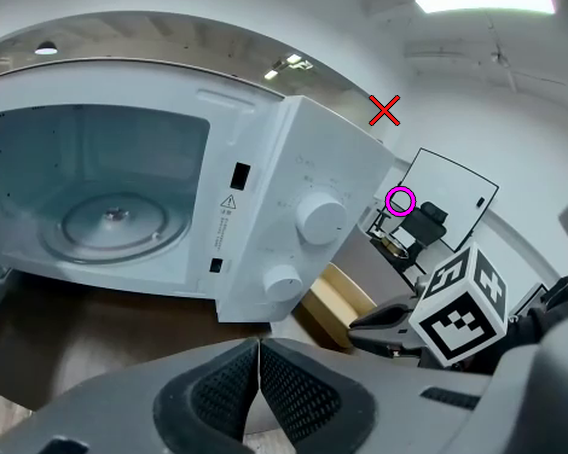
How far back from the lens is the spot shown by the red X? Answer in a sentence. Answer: From the look of it, the spot shown by the red X is 2.81 m from the camera.
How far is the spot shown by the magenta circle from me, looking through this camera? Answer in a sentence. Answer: Along the camera's viewing axis, the spot shown by the magenta circle is 2.59 m out.
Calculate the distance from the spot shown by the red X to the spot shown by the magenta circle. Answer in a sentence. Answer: distance from the spot shown by the red X to the spot shown by the magenta circle is roughly 1.64 m
